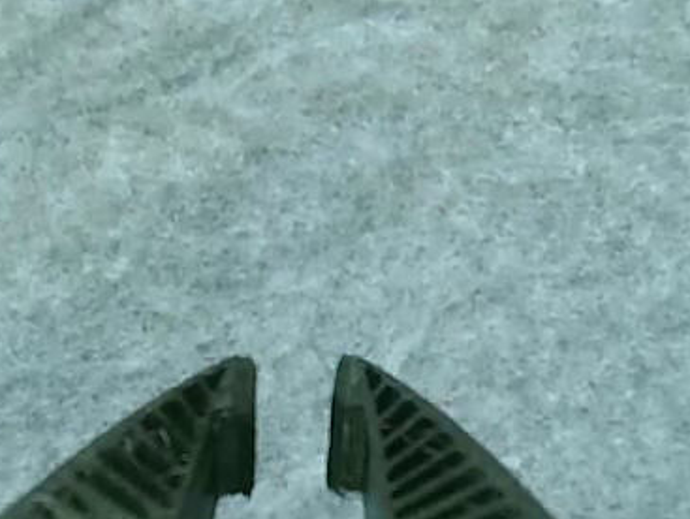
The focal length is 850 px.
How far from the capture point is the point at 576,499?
0.499ft

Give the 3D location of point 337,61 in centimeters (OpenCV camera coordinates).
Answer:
(-0.1, -3.9, 16.6)

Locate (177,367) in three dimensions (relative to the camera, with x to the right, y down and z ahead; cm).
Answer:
(-3.1, 2.0, 15.6)

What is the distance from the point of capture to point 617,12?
0.168 metres

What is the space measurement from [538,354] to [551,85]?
52 mm

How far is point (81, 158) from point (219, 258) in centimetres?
3.4

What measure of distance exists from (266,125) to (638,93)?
0.236 ft

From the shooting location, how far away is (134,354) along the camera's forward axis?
156 millimetres

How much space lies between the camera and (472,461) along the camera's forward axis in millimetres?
105

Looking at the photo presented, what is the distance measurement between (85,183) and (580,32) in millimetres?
101

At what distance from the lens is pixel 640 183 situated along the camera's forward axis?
6.38 inches

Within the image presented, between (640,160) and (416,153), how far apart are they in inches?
1.65

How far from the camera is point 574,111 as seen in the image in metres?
0.164

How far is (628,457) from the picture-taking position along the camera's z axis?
0.153 meters

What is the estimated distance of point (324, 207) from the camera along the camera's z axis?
16.1 centimetres

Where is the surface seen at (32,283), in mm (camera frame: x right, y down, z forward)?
(-59, 4, 158)

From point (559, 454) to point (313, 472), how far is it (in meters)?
0.044

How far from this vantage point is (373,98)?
0.165 meters
